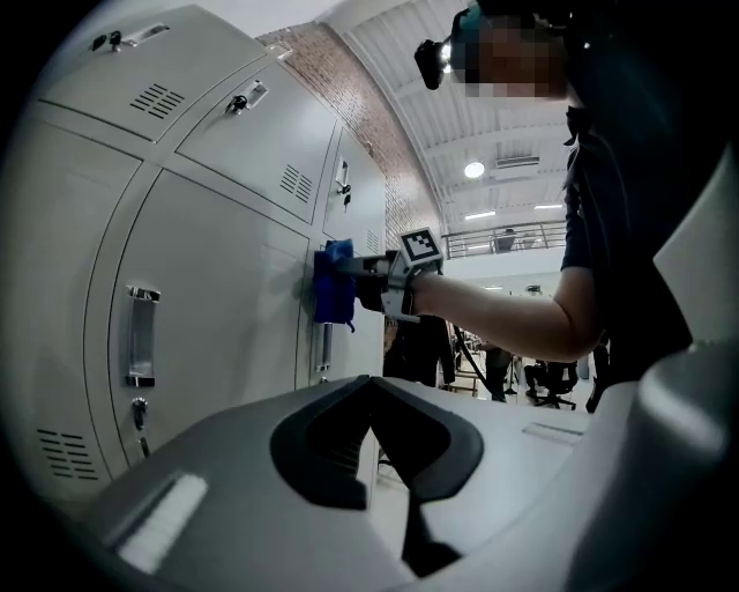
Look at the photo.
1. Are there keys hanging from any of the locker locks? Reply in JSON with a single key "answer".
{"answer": "yes"}
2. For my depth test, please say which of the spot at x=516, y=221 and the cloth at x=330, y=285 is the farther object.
the spot at x=516, y=221
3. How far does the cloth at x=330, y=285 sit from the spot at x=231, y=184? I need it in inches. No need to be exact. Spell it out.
nine inches
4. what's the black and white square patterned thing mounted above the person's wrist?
A fiducial marker
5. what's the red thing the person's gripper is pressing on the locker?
It's blue, not red, and looks like a cloth.
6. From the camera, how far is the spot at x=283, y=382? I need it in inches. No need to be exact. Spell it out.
ten inches
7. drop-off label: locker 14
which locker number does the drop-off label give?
Locker 14
